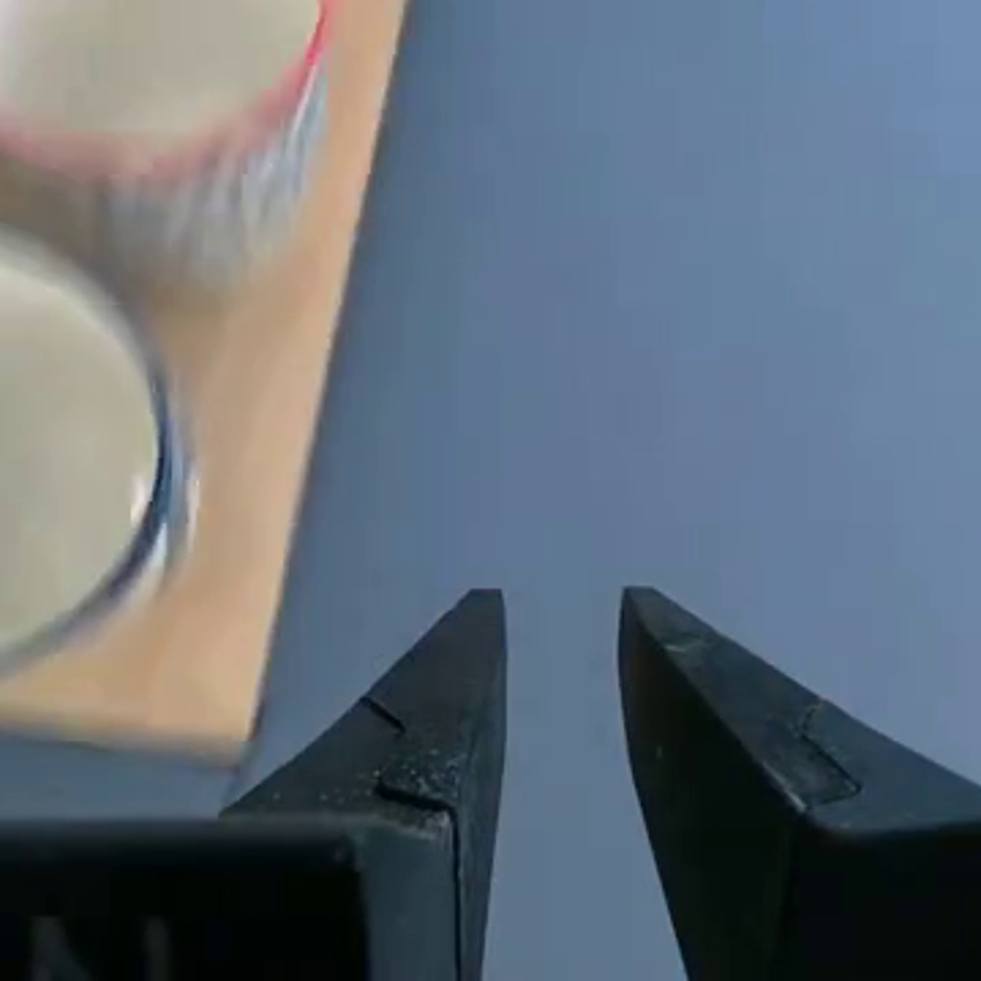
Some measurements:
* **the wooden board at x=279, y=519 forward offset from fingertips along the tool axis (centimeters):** 15.9
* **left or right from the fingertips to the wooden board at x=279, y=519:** left
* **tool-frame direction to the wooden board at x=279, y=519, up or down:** down
